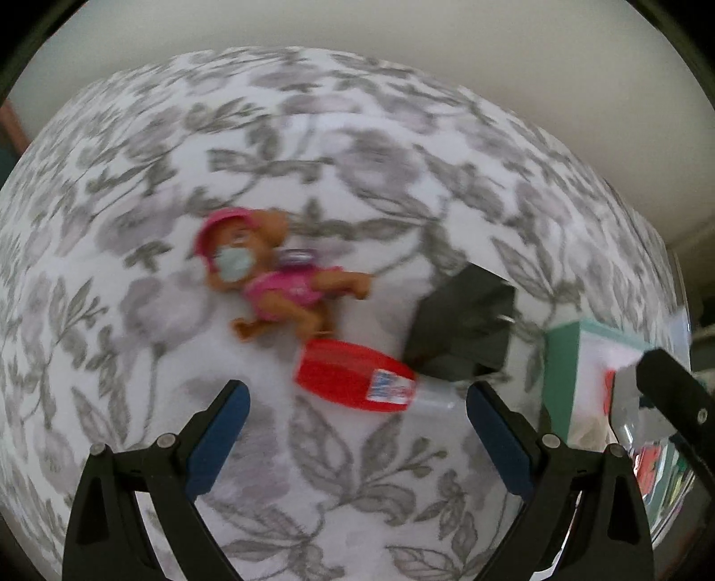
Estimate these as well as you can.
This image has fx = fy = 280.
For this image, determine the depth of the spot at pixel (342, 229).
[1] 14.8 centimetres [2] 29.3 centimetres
[1]
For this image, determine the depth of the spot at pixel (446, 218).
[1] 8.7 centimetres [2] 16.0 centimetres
[2]
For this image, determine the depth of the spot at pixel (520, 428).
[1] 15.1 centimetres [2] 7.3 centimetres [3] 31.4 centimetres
[2]
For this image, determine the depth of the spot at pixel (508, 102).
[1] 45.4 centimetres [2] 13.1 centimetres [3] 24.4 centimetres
[3]
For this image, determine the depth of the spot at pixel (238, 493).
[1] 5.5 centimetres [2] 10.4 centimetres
[2]
